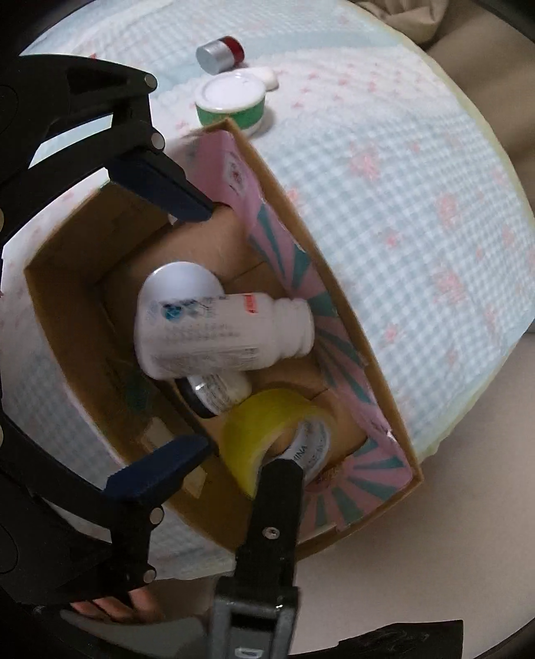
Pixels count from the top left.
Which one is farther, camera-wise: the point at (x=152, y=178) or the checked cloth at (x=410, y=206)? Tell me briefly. The checked cloth at (x=410, y=206), I'd say.
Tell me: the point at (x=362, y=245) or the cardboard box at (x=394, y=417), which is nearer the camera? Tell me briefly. Closer: the cardboard box at (x=394, y=417)
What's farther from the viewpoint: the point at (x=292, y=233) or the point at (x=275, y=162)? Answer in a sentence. The point at (x=275, y=162) is further away.
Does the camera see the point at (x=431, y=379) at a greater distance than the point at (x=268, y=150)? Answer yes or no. Yes
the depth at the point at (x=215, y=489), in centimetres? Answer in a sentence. It's about 18.3 cm away.
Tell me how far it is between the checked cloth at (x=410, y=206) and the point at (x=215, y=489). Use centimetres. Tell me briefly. Roughly 34.7 cm in a straight line.
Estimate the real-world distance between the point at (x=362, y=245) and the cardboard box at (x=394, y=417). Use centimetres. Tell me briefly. Just about 16.3 cm.
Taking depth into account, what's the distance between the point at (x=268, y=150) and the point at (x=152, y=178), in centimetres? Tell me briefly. Just about 19.5 cm.
